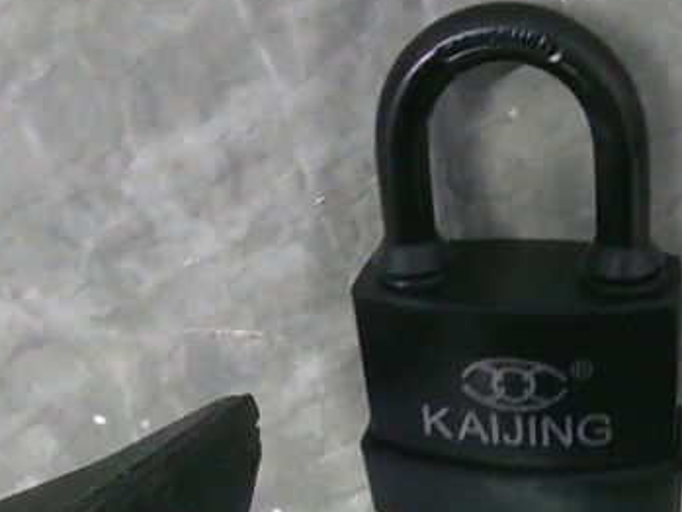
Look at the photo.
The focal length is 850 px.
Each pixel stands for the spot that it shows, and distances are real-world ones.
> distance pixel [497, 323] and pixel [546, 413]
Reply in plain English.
Roughly 0.02 m.
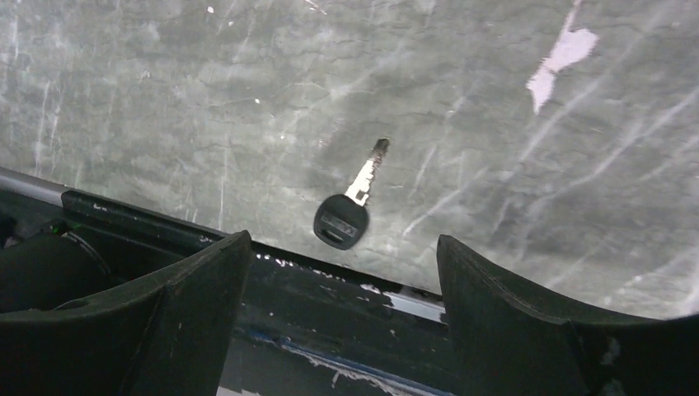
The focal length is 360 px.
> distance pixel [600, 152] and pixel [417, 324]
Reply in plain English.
Roughly 0.13 m.
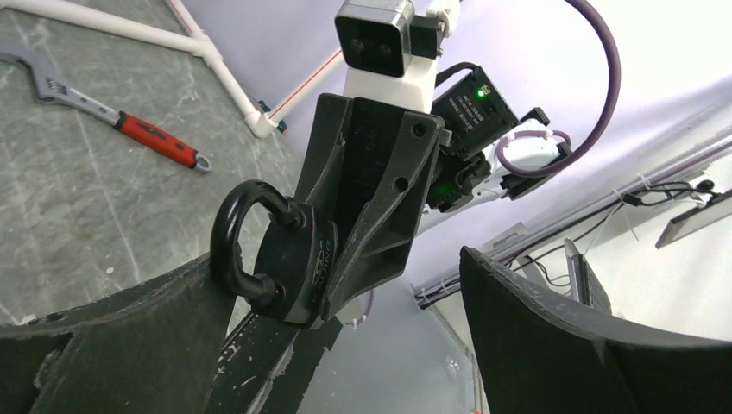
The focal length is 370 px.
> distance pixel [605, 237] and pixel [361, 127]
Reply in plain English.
Roughly 0.95 m.
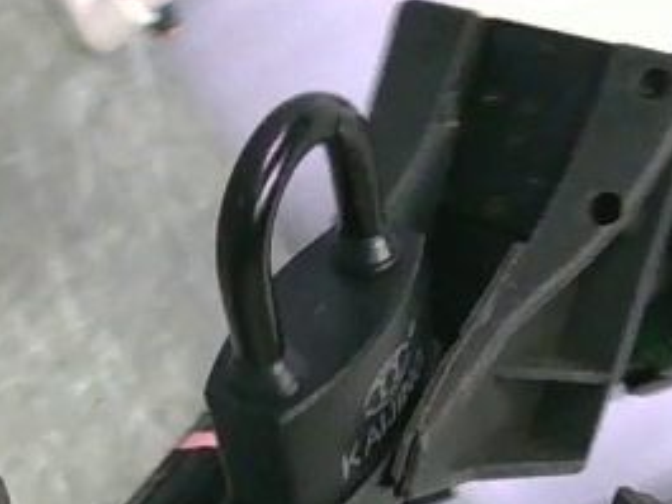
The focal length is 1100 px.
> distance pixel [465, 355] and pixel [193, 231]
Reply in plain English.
Roughly 0.52 m.
